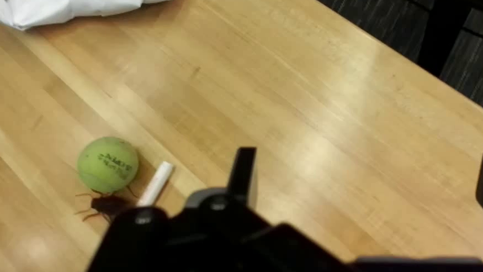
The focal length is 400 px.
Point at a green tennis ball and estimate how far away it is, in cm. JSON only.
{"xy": [108, 160], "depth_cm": 44.3}
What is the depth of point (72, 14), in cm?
54.6
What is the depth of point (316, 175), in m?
0.455
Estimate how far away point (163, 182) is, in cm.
47.6
